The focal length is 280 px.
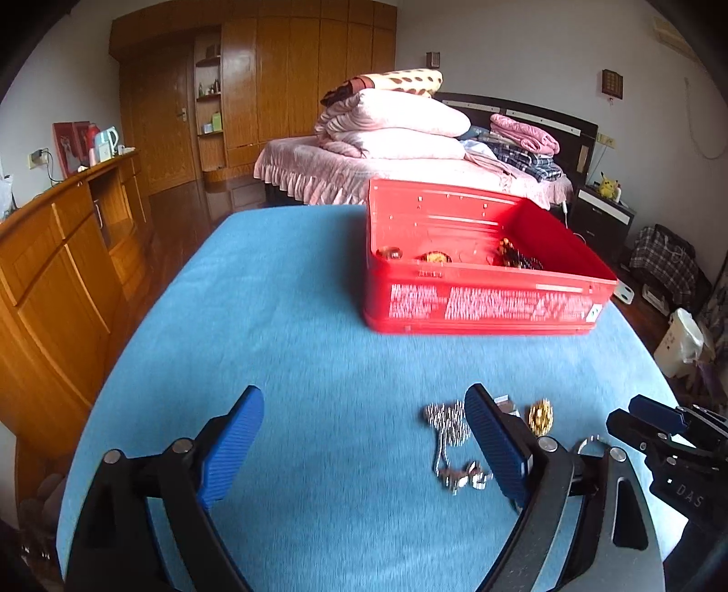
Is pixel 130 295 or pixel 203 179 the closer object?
pixel 130 295

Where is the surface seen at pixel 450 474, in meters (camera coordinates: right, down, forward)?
(0.049, 0.093, 0.134)

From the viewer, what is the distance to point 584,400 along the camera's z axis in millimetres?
165

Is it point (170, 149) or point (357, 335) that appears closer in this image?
point (357, 335)

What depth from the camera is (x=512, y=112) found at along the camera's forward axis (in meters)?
1.848

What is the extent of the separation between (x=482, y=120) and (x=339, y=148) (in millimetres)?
2052

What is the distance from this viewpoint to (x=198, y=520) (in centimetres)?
3.9

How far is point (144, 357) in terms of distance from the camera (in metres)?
0.185

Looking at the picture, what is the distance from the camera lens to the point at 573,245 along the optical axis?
0.838ft

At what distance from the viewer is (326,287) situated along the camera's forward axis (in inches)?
10.53

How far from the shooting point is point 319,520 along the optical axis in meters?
0.114

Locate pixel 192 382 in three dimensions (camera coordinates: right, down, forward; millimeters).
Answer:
(-127, 54, 174)

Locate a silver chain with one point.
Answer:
(448, 426)

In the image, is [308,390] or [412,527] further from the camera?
[308,390]

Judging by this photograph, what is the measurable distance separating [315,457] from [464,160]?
1474 mm

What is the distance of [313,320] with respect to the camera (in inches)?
9.13

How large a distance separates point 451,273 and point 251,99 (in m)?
3.340

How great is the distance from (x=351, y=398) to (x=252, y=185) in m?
3.013
